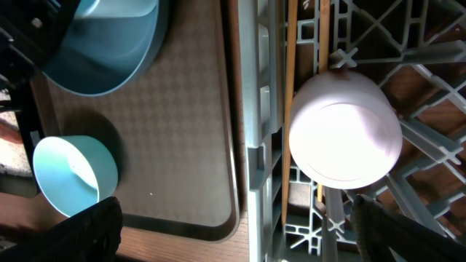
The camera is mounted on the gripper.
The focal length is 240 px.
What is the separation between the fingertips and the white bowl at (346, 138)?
7.4cm in a straight line.
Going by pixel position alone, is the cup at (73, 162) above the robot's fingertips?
Yes.
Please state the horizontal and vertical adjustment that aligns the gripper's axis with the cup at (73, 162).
Go 24.2cm left and 12.4cm down.
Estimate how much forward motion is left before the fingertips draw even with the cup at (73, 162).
I'd say 23.2cm.
